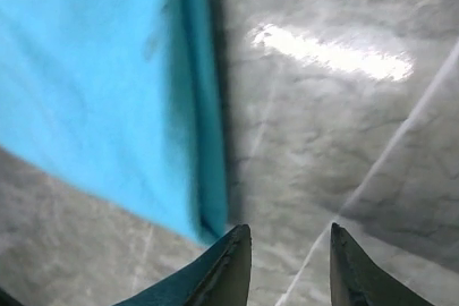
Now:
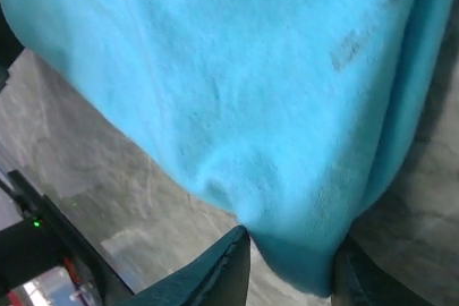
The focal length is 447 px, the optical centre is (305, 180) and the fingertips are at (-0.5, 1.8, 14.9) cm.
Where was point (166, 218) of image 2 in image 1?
[75, 237]
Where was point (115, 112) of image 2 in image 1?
[13, 143]
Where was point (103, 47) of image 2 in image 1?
out of view
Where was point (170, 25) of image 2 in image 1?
[43, 57]
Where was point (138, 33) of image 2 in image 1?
[20, 69]
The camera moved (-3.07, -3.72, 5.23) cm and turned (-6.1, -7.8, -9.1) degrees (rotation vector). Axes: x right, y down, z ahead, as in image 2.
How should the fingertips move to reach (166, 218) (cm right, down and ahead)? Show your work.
Match in image 1: (75, 237)
Lens distortion: small
Corrected for the turn = (75, 237) rotated by (6.1, 7.8, 9.1) degrees = (146, 157)
Disparity in y = 157 - 218 = -61 px
Pixels from centre = 157 - 180 = -23 px
Depth = (focal length × move down - pixels from centre × move ahead) / disparity = (447 × (-3.72) - (-23) × 5.23) / (-61) = (-1662.84 - (-120.29)) / (-61) = -1542.55 / (-61) = 25.3 cm
Right of the camera = (x - centre x) × depth / focal length = (166 - 305) × 25.3 / 447 = -7.9 cm
Down from the camera = (y - centre y) × depth / focal length = (218 - 180) × 25.3 / 447 = 2.2 cm
Offset = (right, down, depth) - fingertips = (-7.9, 2.2, 25.3) - (-0.5, 1.8, 14.9) = (-7.4, 0.4, 10.4) cm
Between the fingers? no
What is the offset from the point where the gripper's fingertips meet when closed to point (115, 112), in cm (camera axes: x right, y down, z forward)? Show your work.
Match in image 1: (13, 143)
Lens distortion: small
Corrected for the turn = (13, 143) rotated by (6.1, 7.8, 9.1) degrees = (101, 60)
Disparity in y = 60 - 112 = -52 px
Pixels from centre = 60 - 180 = -120 px
Depth = (focal length × move down - pixels from centre × move ahead) / disparity = (447 × (-3.72) - (-120) × 5.23) / (-52) = (-1662.84 - (-627.6)) / (-52) = -1035.24 / (-52) = 19.9 cm
Right of the camera = (x - centre x) × depth / focal length = (115 - 305) × 19.9 / 447 = -8.5 cm
Down from the camera = (y - centre y) × depth / focal length = (112 - 180) × 19.9 / 447 = -3.0 cm
Offset = (right, down, depth) - fingertips = (-8.5, -3.0, 19.9) - (-0.5, 1.8, 14.9) = (-8.0, -4.8, 5.0) cm
Between the fingers? no
